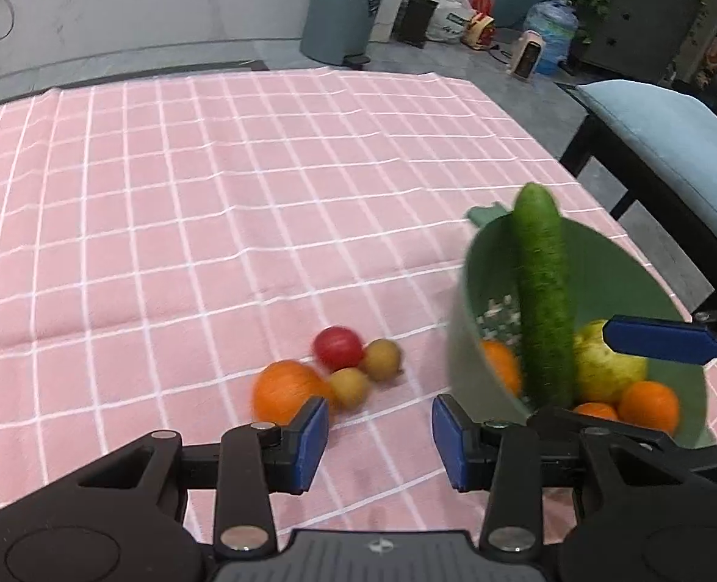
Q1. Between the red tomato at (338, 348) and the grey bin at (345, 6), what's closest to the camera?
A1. the red tomato

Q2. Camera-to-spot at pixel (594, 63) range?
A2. 88.9 inches

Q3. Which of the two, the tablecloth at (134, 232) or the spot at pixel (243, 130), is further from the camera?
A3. the spot at pixel (243, 130)

